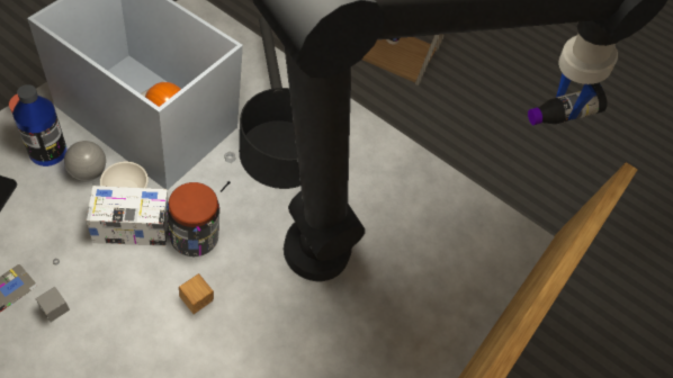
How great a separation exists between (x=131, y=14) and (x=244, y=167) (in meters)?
0.370

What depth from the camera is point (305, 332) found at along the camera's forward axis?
98.9 cm

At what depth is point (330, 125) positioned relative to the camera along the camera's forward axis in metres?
0.686

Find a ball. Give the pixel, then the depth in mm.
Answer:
(84, 160), 1017 mm

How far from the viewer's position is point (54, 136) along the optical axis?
1.027m

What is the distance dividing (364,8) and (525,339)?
1.612 ft

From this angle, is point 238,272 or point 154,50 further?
point 154,50

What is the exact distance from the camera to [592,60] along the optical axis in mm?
990

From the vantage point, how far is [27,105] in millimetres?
962

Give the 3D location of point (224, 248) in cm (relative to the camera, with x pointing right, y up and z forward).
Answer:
(-19.5, -10.3, 104.6)

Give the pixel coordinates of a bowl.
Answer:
(124,176)

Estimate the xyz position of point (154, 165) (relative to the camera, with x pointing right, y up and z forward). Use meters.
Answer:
(-0.321, 0.041, 1.049)

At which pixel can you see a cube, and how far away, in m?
[52, 304], 0.901 m

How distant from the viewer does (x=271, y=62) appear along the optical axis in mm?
1166

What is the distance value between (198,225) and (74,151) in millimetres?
277

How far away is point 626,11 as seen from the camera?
85.7cm

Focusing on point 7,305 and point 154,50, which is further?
point 154,50

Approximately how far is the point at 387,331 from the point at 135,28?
74.4 cm

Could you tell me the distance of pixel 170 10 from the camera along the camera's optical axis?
106.1 cm

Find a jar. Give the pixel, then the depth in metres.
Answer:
(194, 218), 0.937 metres
